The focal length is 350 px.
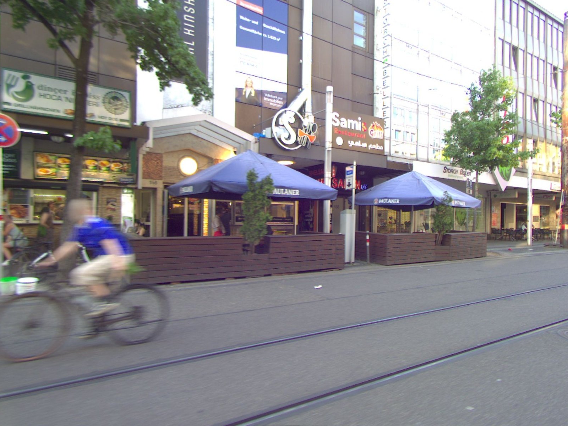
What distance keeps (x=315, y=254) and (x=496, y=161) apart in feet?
38.8

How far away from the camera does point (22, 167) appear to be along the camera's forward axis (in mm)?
10472

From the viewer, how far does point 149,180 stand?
40.7ft

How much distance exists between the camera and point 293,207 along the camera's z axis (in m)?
15.4

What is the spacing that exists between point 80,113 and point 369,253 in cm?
903

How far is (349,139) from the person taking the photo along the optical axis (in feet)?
45.8

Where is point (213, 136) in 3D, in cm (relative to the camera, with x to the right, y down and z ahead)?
(-256, -271, 1293)

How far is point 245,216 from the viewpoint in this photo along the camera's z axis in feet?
28.8

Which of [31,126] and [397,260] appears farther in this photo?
[397,260]

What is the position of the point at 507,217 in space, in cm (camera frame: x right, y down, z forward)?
(1664, 35, 2545)

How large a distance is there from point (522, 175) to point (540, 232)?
932 centimetres

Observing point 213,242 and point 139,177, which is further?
point 139,177

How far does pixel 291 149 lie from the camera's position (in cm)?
1254

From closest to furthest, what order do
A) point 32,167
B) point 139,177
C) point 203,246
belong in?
1. point 203,246
2. point 32,167
3. point 139,177

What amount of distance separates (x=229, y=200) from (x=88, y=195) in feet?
19.0

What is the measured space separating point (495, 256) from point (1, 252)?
1690cm

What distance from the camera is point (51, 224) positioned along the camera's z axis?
10858 mm

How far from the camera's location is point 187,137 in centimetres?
1306

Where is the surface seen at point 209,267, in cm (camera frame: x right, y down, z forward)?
(-173, 123, 821)

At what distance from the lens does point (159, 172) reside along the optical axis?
1259cm

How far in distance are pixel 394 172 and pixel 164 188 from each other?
1072 centimetres

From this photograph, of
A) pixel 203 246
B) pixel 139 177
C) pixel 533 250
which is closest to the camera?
pixel 203 246

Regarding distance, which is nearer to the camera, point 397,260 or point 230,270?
point 230,270
